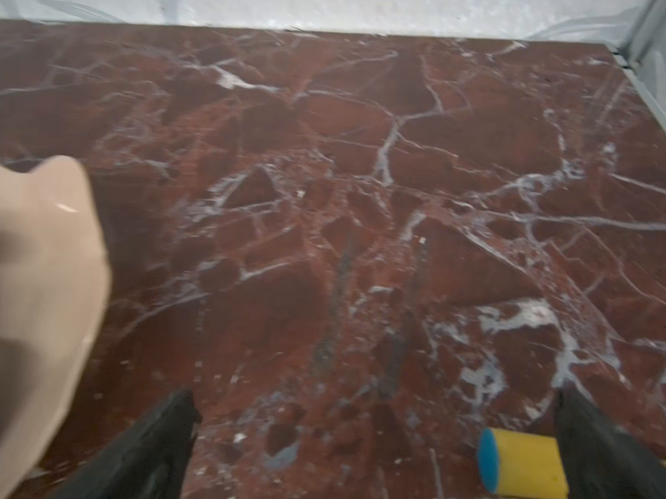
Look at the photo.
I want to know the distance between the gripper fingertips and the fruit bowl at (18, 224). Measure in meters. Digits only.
0.259
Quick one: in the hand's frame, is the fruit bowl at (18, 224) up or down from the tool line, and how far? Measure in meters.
down 0.029
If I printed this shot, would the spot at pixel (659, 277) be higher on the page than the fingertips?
yes
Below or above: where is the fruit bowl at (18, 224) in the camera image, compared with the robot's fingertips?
above
